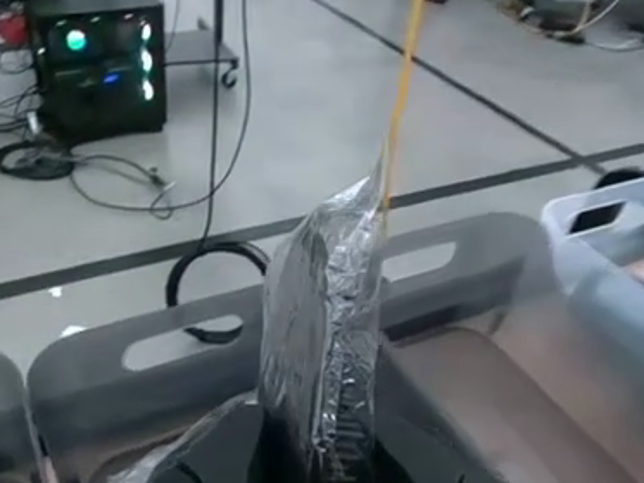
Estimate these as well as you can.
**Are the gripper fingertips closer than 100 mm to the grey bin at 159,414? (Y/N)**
N

